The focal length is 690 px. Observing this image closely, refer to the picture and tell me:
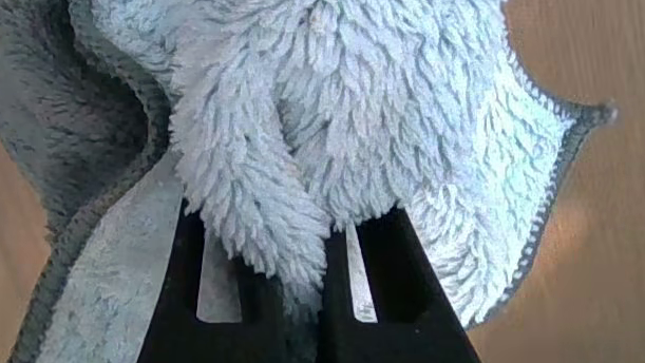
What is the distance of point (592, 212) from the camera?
0.376 meters

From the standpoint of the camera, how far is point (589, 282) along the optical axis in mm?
400

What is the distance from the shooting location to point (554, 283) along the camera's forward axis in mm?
398

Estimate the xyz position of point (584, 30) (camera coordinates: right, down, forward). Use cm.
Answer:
(11.4, -6.7, 32.1)

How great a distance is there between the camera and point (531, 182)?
15.0cm

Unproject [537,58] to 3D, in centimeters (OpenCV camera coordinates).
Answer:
(9.6, -5.6, 32.6)

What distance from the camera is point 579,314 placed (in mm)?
412

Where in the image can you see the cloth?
(356, 63)

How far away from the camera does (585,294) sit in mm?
405

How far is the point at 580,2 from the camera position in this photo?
31.4cm

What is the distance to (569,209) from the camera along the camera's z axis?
373mm
